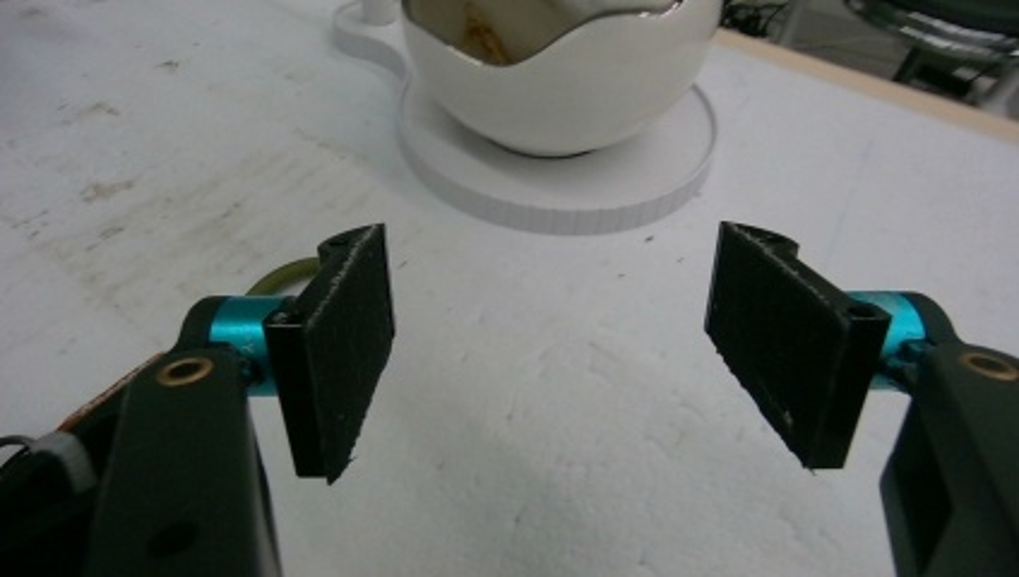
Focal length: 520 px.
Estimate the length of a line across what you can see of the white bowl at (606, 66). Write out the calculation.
Actual span ≈ 11.1 cm
Edge pixels: (421, 78), (693, 78)
Span in the image = 693 - 421 = 272 px
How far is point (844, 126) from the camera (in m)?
0.30
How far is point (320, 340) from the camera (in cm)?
7.8
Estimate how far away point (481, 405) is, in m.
0.18
